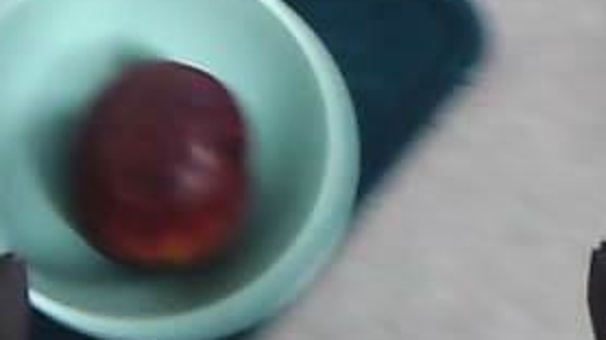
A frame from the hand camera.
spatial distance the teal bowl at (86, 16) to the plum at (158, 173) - 65 mm.
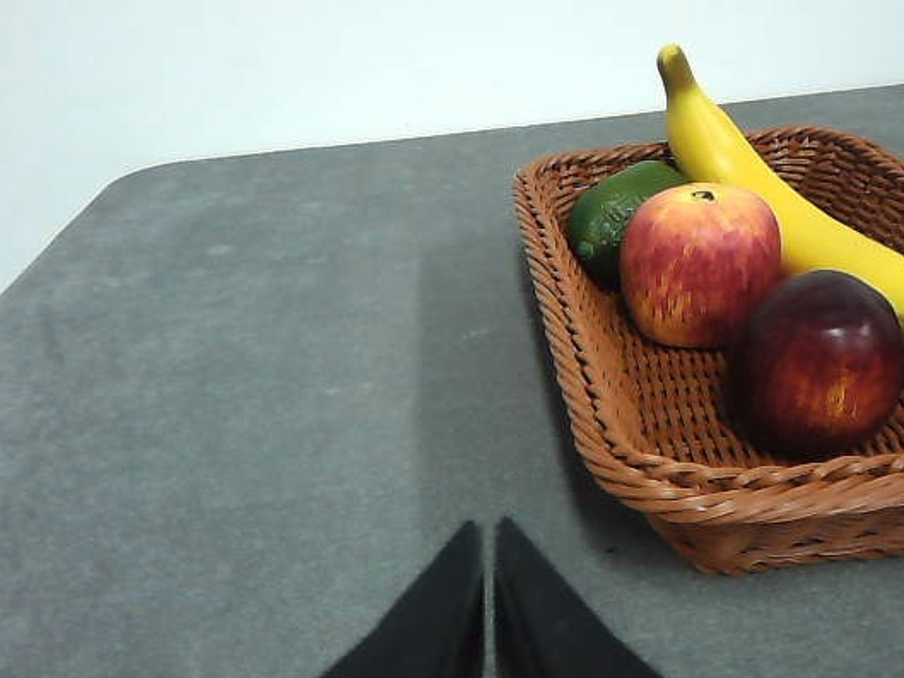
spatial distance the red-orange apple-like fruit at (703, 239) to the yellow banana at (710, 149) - 101 mm.
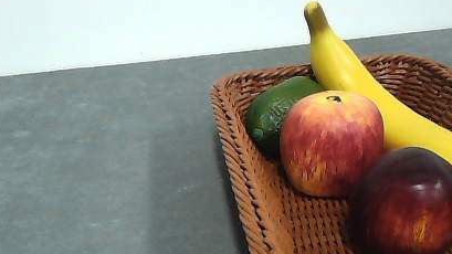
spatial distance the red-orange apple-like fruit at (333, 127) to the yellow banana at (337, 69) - 101 mm.
